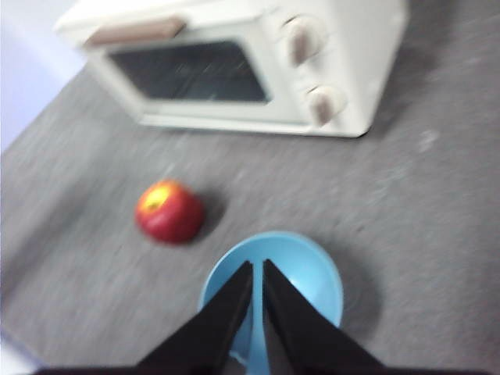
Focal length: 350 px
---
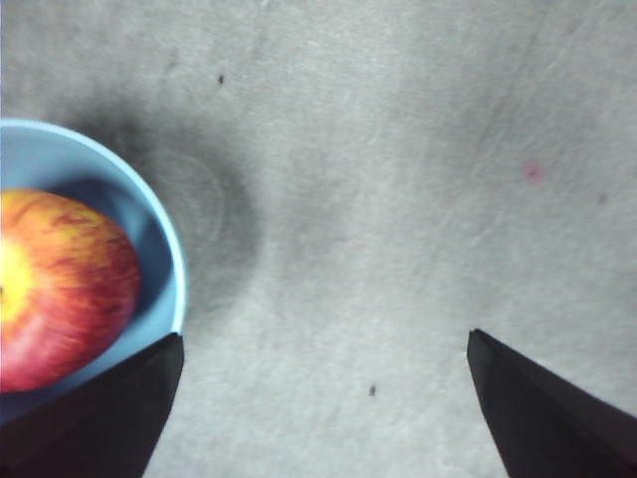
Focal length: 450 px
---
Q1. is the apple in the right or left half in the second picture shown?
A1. Left

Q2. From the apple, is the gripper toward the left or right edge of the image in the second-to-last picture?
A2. Right

